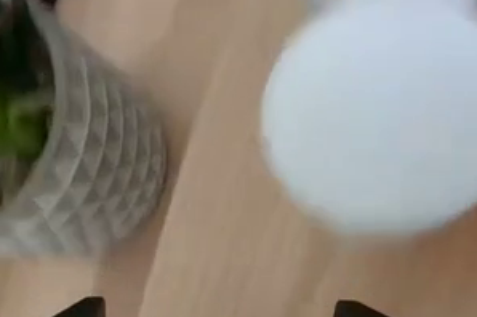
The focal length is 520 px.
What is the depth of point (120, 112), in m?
0.270
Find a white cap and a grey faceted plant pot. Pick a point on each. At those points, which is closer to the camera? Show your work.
White cap: at (399, 95), depth ≈ 9.1 cm
Grey faceted plant pot: at (85, 200), depth ≈ 25.7 cm
Compare the depths: 9.1 < 25.7
Closer: white cap
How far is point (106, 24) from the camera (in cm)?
36.5
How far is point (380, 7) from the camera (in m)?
0.093
